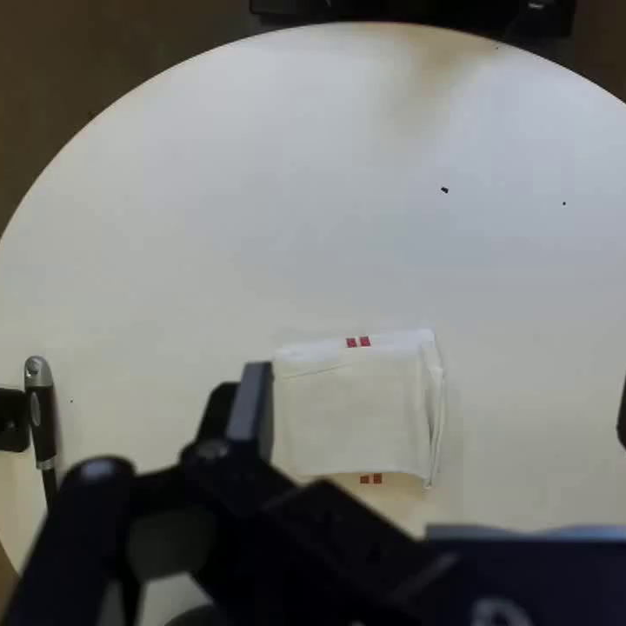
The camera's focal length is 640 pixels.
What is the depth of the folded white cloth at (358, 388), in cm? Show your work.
Physical size ≈ 15.3 cm
Edges: (357, 474), (359, 338)
Size in the image = √((359 − 357)² + (474 − 338)²) = 136 px
Depth = focal length × physical size / size in the image = 640 × 15.3 / 136 = 72.0 cm
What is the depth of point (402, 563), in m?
0.082
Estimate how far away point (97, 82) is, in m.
1.358
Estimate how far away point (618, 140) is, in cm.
61.7
